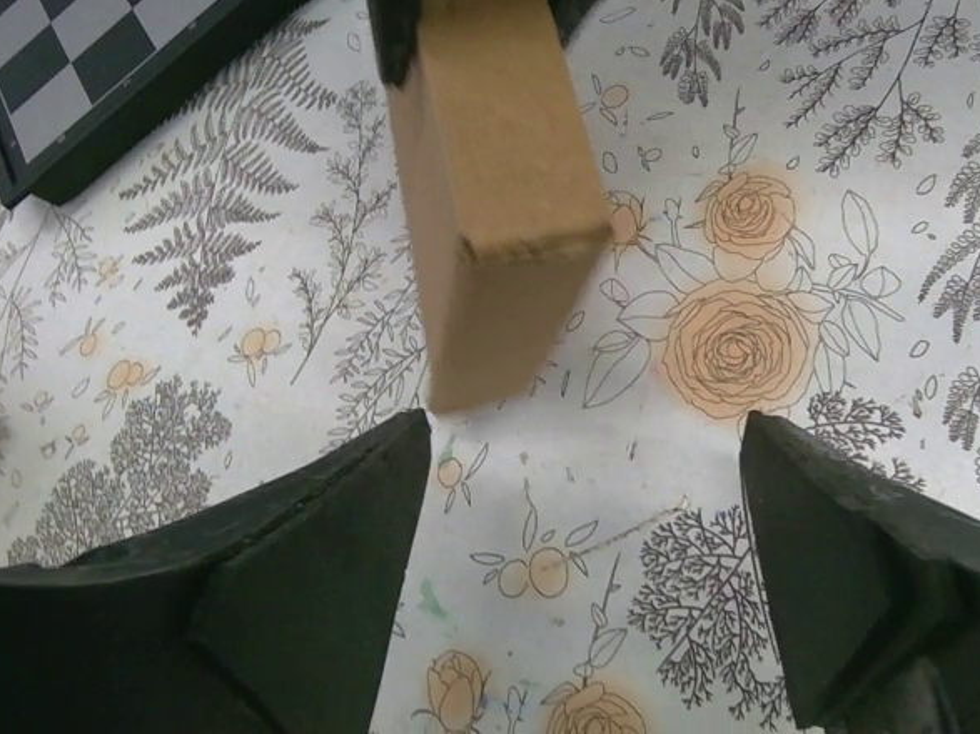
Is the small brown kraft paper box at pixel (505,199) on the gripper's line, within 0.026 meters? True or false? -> False
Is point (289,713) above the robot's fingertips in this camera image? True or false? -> False
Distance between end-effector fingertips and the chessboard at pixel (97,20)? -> 0.312 meters
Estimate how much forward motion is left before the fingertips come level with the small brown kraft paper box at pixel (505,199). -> 0.012 meters
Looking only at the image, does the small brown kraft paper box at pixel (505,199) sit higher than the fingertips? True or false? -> True
